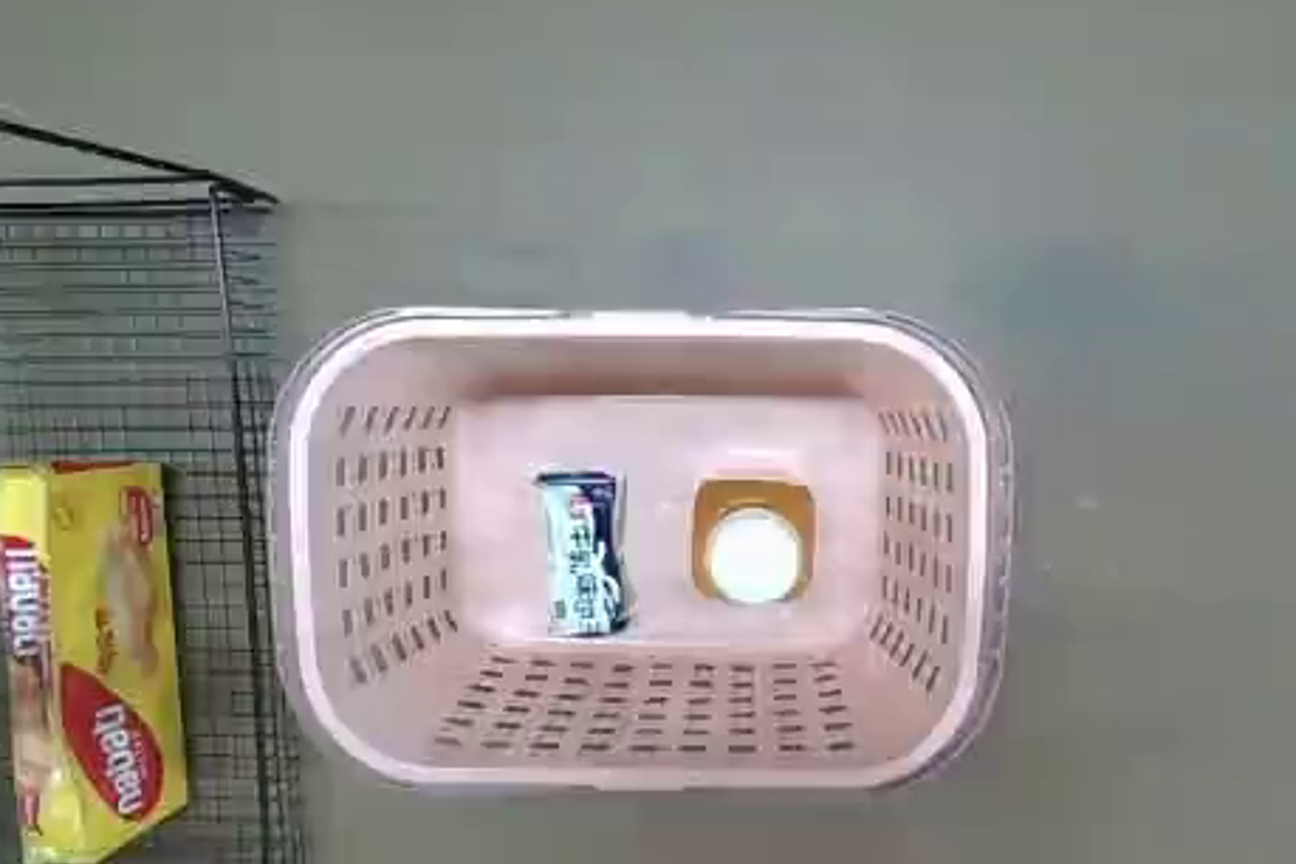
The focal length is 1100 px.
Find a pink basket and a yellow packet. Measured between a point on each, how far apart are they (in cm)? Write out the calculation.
Pink basket: at (645, 721), depth ≈ 52.6 cm
Yellow packet: at (86, 656), depth ≈ 55.0 cm
Offset in the image plane ≈ 28.7 cm
Depth offset = 55.0 − 52.6 = 2.4 cm
Distance = √(offset in the image plane² + depth offset²) = √(28.7² + 2.4²) = 28.8 cm
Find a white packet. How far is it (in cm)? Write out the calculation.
Position in the image: (574, 557)
Opposite edges: (575, 473), (589, 636)
Apparent size = √((589 − 575)² + (636 − 473)²) = 164 px
Real size ≈ 8.9 cm
Distance = focal length × real size ÷ apparent size = 1100 × 8.9 ÷ 164 = 59.7 cm
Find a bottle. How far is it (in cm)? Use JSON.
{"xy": [752, 557], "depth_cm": 44.8}
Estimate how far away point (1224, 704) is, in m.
0.627
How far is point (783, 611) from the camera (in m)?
0.617
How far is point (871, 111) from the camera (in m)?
0.582
